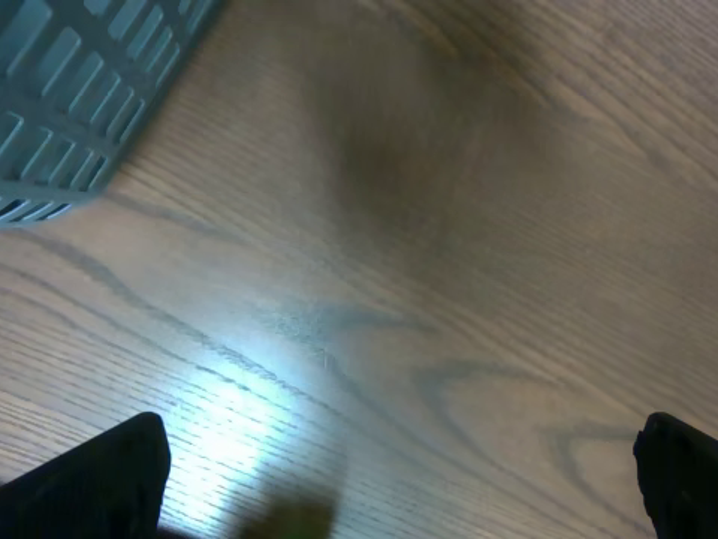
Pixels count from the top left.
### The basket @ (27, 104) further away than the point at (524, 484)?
no

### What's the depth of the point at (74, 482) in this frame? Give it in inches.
3.0 in

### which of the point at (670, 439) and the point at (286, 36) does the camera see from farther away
the point at (286, 36)

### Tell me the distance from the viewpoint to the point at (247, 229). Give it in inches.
13.0 in

